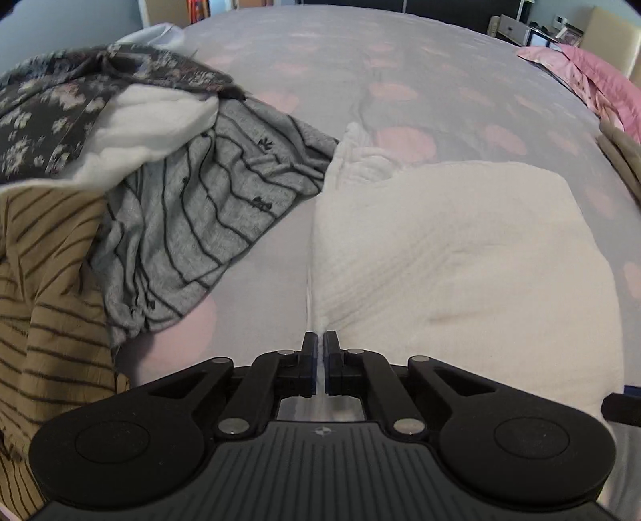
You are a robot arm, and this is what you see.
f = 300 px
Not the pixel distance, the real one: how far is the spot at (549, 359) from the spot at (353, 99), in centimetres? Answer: 36.5 cm
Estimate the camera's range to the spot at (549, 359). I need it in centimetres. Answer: 14.5 cm
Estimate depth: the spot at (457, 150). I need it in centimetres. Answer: 30.0 cm
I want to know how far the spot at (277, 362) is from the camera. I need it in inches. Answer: 3.9 in
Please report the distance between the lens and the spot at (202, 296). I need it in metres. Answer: 0.194 m
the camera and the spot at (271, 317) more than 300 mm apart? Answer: No
